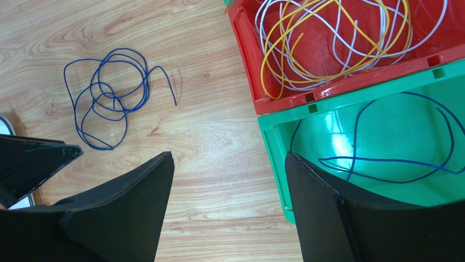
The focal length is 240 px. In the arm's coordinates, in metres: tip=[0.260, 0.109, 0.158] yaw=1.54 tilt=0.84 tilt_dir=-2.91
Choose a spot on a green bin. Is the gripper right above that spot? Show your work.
Green bin: at (273, 134)
Where the gripper would land: (263, 134)
Offset right in the picture: about 0.016 m
Offset up in the picture: about 0.005 m
Picture right, in the arm's axes = (cos(yaw), sin(yaw)) = (cos(1.54), sin(1.54)) = (0.031, 1.000)
Picture up, in the arm's axes = (-sin(yaw), cos(yaw)) = (-1.000, 0.031)
Move = offset right * picture right + offset up * picture up = 0.016 * (0.031, 1.000) + 0.005 * (-1.000, 0.031) = (-0.005, 0.016) m
Goal = tip + move = (0.260, 0.109) + (-0.005, 0.016) = (0.255, 0.125) m
Length of the move = sqrt((-0.005)^2 + 0.016^2) = 0.017 m
Lined up (within 0.02 m)? 0.017 < 0.02, so yes
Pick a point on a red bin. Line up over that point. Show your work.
Red bin: at (283, 101)
Where the gripper would land: (263, 134)
Offset right in the picture: about 0.029 m
Offset up in the picture: about 0.038 m
Picture right, in the arm's axes = (cos(yaw), sin(yaw)) = (cos(1.54), sin(1.54)) = (0.031, 1.000)
Picture up, in the arm's axes = (-sin(yaw), cos(yaw)) = (-1.000, 0.031)
Move = offset right * picture right + offset up * picture up = 0.029 * (0.031, 1.000) + 0.038 * (-1.000, 0.031) = (-0.037, 0.030) m
Goal = tip + move = (0.260, 0.109) + (-0.037, 0.030) = (0.223, 0.139) m
Length of the move = sqrt((-0.037)^2 + 0.030^2) = 0.048 m
Lined up already (within 0.02 m)? 0.048 >= 0.02, so no
